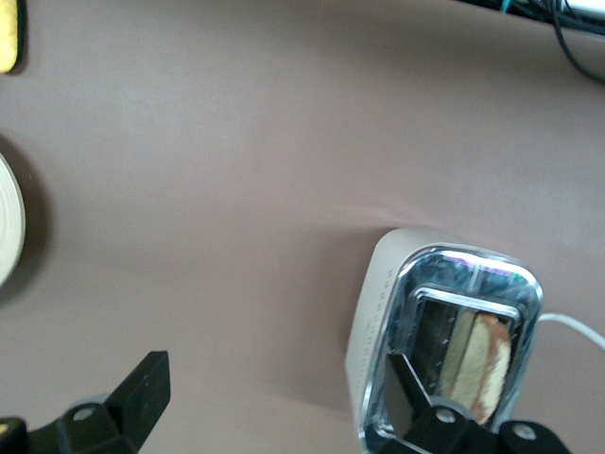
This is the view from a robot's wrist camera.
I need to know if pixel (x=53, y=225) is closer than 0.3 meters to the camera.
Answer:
No.
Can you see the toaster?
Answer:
Yes.
